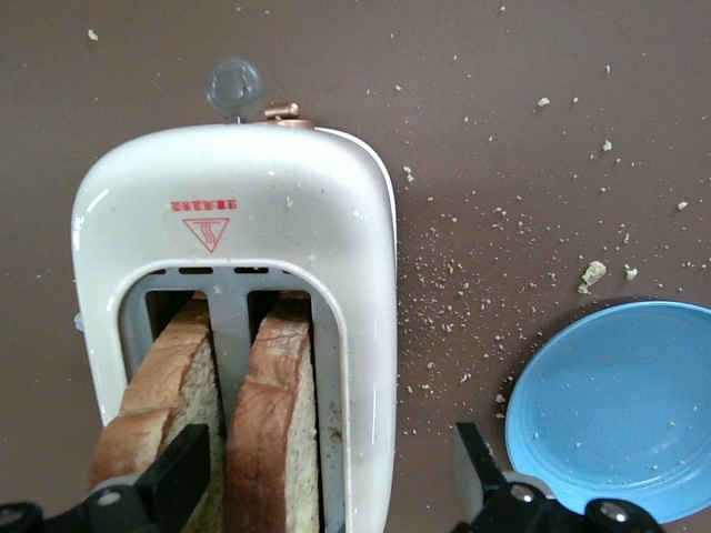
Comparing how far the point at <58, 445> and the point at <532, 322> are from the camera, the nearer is the point at <532, 322>.
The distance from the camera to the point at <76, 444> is 15.2 in.
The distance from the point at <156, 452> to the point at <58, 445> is 13.8 in.
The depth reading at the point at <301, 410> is 6.1 in.
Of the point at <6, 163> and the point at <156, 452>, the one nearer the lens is the point at <156, 452>.
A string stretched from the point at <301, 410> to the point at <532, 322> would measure 9.3 in.
